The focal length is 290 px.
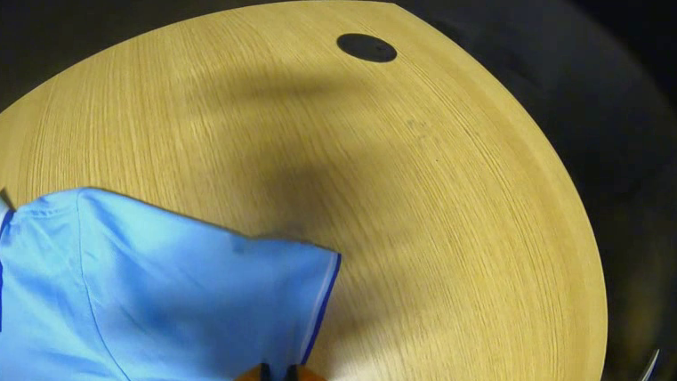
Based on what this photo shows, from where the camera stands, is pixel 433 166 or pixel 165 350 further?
pixel 433 166

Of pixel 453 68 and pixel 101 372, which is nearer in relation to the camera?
pixel 101 372

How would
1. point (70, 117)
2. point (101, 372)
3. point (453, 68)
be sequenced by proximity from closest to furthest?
point (101, 372) < point (70, 117) < point (453, 68)

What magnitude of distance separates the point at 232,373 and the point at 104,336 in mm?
78

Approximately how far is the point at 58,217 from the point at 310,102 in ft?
0.622

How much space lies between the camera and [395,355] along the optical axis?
0.124 metres

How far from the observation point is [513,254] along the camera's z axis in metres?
0.165

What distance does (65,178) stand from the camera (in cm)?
12.8

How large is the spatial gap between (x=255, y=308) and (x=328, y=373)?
55 millimetres

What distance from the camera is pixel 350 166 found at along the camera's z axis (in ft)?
0.542

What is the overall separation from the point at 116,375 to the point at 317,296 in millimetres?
127

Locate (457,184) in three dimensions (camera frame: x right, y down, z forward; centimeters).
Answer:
(7.8, -0.8, 17.6)

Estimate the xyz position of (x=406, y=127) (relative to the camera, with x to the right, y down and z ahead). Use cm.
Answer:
(4.7, -4.9, 18.7)

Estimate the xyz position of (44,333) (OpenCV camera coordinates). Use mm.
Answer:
(-179, 90, 81)

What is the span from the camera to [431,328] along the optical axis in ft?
0.438

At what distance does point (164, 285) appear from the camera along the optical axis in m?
0.120

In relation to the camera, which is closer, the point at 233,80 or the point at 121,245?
the point at 121,245

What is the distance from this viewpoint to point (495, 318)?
5.65 inches

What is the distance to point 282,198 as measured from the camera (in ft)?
0.492

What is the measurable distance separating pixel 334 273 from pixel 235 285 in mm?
51

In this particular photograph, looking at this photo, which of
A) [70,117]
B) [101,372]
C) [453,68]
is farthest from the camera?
[453,68]

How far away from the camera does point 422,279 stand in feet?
0.473

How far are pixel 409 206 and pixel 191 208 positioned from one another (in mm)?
121
